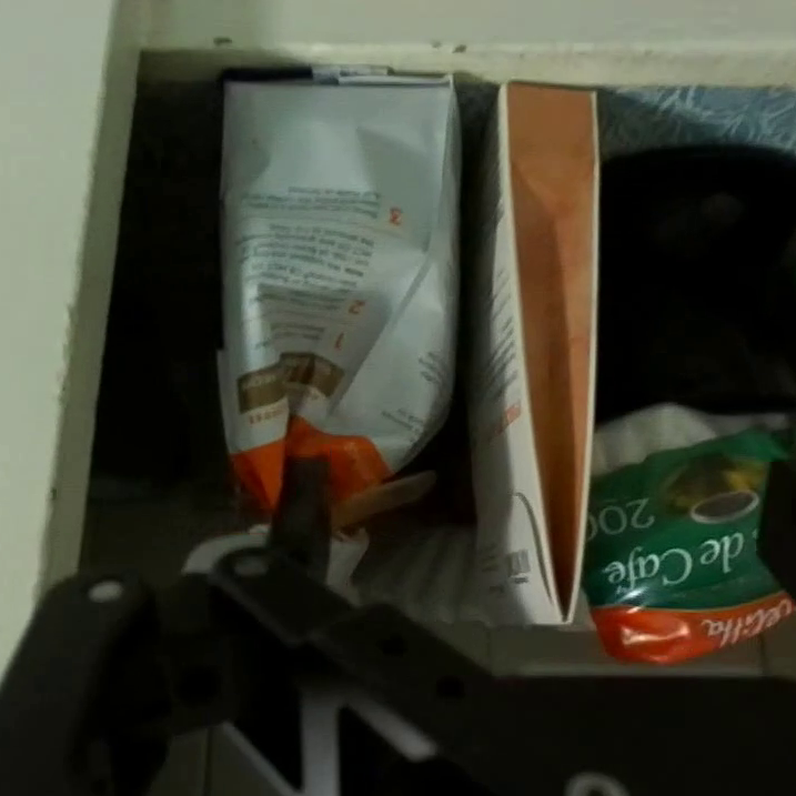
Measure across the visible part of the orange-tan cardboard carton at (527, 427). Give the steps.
Physical span ≈ 16.1 cm
Endpoints: (523, 621), (535, 83)
Span in pixels = √((535 - 523)² + (621 - 83)²) = 538 px
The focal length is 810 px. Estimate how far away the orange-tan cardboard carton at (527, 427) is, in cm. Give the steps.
Depth = focal length × physical span / span in pixels = 810 × 16.1 / 538 = 24.2 cm
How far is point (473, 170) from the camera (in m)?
0.270
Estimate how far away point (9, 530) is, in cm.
18.1
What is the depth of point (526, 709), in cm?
7.9
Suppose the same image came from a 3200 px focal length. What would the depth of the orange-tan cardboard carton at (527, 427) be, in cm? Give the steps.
Depth = focal length × physical span / span in pixels = 3200 × 16.1 / 538 = 95.8 cm
